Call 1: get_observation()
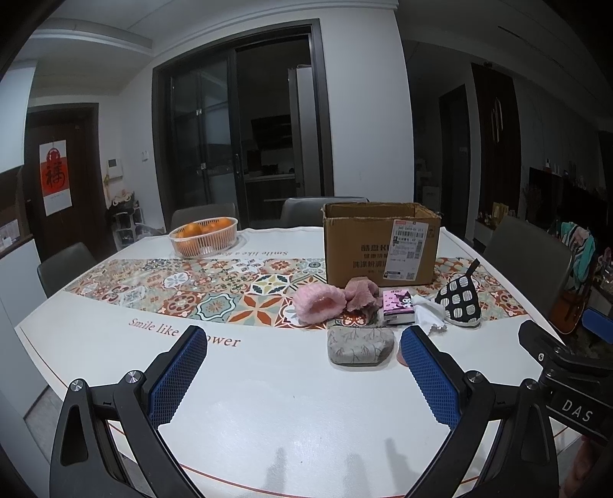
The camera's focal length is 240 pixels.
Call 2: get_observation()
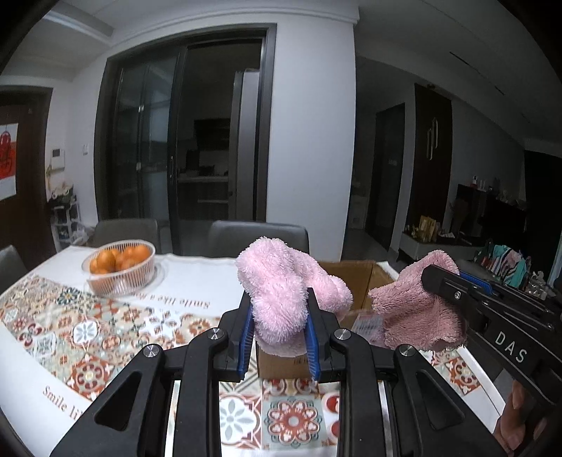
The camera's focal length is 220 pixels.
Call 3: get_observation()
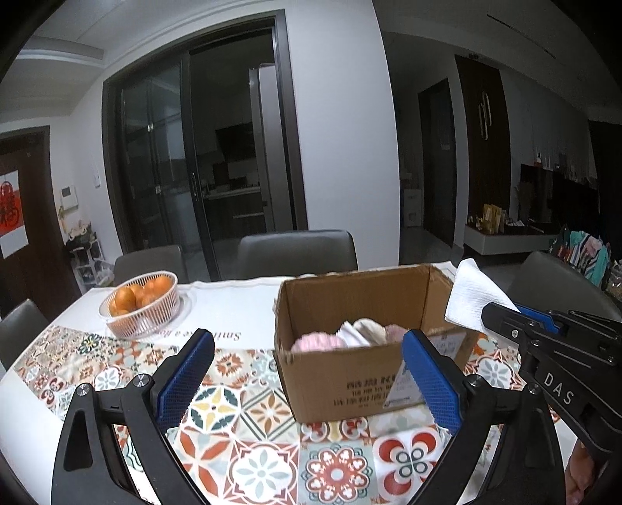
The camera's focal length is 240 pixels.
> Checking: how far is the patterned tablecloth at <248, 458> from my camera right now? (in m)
0.223
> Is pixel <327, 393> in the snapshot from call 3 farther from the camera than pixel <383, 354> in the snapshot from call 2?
Yes.
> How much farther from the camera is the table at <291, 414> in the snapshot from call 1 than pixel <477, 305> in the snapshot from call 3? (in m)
0.090
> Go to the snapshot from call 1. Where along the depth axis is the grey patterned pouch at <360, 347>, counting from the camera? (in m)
0.292
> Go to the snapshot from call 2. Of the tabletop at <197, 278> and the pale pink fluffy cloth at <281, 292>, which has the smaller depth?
pale pink fluffy cloth
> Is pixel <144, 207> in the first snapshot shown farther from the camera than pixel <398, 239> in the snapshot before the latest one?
No.
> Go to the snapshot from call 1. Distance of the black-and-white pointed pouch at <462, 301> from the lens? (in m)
0.328
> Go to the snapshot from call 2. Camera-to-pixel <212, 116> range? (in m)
3.041
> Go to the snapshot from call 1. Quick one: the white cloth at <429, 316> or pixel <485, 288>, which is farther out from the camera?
pixel <485, 288>
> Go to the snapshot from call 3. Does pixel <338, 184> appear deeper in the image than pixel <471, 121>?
No.
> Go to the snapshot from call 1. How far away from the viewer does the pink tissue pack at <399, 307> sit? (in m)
0.358
